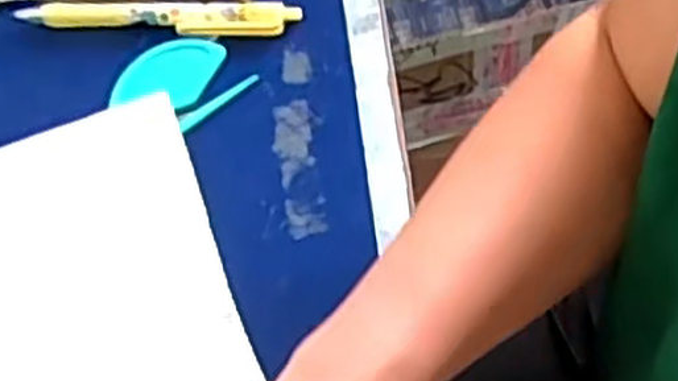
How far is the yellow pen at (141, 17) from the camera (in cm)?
48.1
